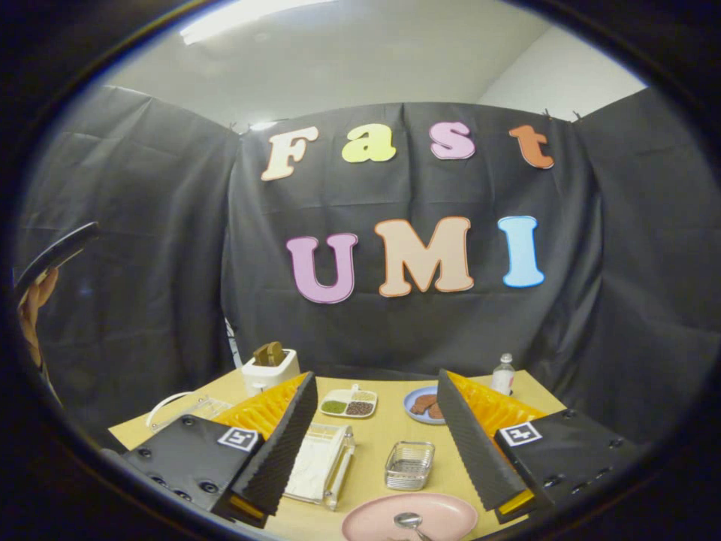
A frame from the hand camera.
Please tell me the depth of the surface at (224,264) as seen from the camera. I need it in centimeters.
~114.1 centimeters

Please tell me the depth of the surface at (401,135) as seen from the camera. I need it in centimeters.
~97.2 centimeters

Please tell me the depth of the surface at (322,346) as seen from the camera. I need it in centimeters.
~100.0 centimeters

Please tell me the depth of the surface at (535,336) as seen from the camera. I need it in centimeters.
~74.5 centimeters

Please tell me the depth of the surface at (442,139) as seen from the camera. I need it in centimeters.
~93.2 centimeters

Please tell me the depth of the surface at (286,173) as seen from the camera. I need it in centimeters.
~109.6 centimeters

